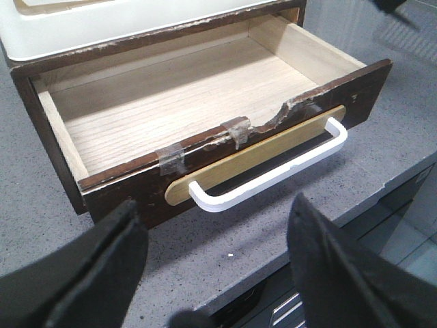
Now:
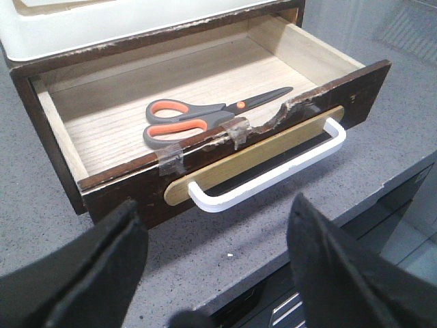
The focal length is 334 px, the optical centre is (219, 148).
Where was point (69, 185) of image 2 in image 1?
[69, 185]
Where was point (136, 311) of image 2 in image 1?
[137, 311]
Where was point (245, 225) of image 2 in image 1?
[245, 225]
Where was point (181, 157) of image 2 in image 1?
[182, 157]
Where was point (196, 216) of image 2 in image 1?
[197, 216]
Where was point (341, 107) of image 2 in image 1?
[343, 107]
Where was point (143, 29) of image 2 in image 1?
[143, 29]
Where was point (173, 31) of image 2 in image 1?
[173, 31]
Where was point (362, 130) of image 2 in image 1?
[363, 130]
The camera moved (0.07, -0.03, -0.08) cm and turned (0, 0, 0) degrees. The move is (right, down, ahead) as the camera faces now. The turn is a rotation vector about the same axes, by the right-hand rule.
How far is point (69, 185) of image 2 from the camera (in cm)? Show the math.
In image 1: (69, 185)
Lens distortion: small
Without the rotation = (69, 185) rotated by (0, 0, 0) degrees = (69, 185)
Parallax in x = 69 - 69 = 0 px, too small to triangulate
Estimated depth ≈ 39.2 cm
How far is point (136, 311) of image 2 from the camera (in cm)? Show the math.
In image 1: (137, 311)
Lens distortion: small
Without the rotation = (137, 311) rotated by (0, 0, 0) degrees = (137, 311)
Parallax in x = 137 - 136 = 1 px, too small to triangulate
Estimated depth ≈ 34.5 cm
